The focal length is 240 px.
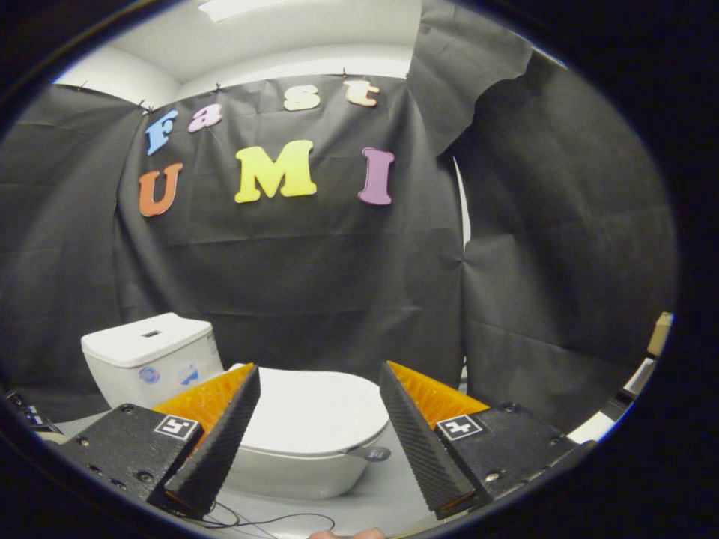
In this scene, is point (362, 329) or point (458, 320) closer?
point (458, 320)

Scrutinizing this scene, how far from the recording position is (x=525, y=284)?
0.625m

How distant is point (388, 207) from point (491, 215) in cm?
47.4

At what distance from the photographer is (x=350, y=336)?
1.135m

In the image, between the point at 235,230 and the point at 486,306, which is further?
the point at 235,230

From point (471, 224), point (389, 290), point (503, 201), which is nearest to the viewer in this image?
point (503, 201)

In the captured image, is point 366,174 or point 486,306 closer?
point 486,306

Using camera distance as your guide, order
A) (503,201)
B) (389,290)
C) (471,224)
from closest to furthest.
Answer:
1. (503,201)
2. (471,224)
3. (389,290)

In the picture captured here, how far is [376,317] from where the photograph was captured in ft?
3.710

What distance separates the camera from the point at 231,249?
3.336 feet

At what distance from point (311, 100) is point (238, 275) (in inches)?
44.81

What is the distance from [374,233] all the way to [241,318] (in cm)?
79.7

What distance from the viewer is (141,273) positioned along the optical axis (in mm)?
940

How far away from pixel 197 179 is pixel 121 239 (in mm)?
658

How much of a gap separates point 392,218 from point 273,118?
868 millimetres

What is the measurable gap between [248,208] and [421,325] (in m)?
1.012

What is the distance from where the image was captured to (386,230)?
1086 millimetres

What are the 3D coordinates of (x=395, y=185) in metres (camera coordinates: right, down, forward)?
(0.178, -0.444, 1.049)

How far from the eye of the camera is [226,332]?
1062mm

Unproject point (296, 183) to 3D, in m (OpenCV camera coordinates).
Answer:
(-0.274, -0.446, 0.998)

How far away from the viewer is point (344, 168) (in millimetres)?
1022

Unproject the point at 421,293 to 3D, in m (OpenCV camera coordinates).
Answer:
(0.281, 0.124, 1.062)

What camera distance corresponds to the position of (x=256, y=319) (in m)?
1.071
